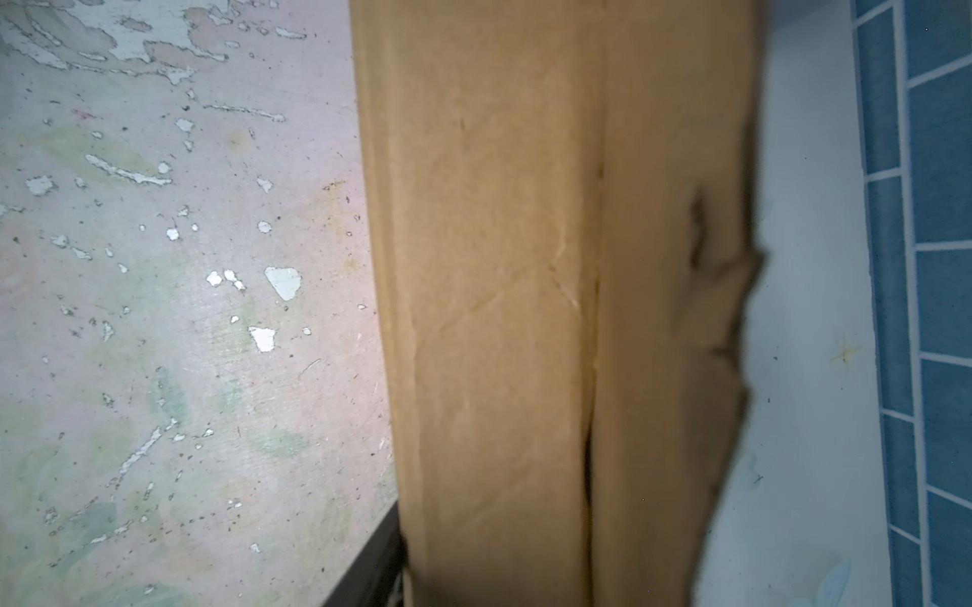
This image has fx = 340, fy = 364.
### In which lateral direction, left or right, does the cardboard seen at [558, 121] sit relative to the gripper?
Right.

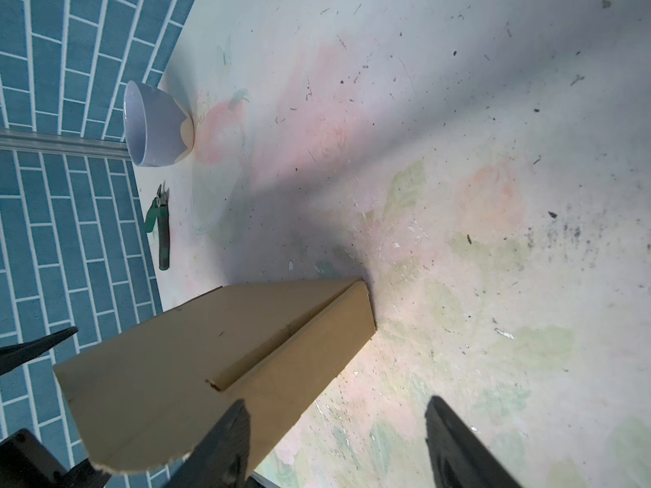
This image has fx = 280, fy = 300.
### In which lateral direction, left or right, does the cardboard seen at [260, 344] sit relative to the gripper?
Left.

